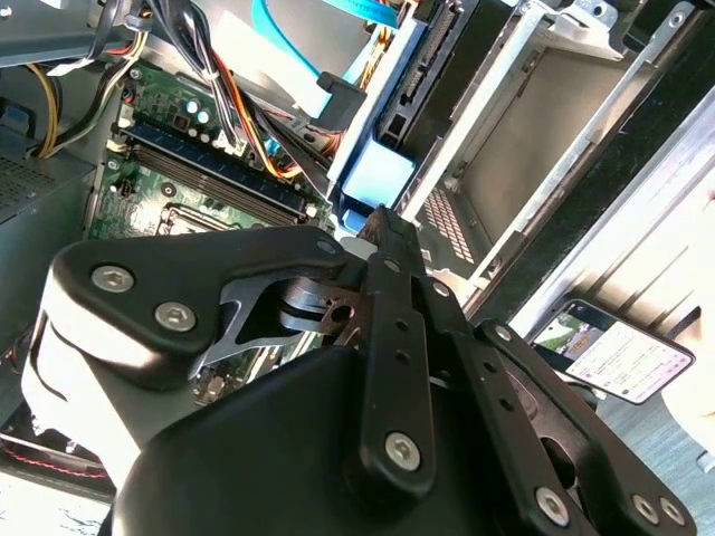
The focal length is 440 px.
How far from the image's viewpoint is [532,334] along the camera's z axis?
0.412 m

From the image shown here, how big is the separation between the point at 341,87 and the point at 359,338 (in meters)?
0.068

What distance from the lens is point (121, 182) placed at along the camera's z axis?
0.339 m

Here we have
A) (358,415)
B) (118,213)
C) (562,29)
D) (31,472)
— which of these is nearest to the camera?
(358,415)

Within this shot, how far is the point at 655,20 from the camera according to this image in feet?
0.485

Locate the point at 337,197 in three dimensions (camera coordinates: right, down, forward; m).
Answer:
(-0.008, -0.032, 0.205)

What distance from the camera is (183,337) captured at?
0.070m

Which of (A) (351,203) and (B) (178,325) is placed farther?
(A) (351,203)

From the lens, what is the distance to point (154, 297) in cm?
7.4

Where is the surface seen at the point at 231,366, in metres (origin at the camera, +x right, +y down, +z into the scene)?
(-0.120, 0.098, 0.428)

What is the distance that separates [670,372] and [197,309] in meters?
0.502

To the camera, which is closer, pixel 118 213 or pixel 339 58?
pixel 339 58

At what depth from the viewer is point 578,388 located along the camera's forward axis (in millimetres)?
455

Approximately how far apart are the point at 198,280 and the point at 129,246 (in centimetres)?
1.4

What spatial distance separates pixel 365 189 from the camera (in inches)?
7.59

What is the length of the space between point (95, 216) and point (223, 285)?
0.334m

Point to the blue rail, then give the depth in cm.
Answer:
(374,180), 19.1 cm

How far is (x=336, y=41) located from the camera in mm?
306
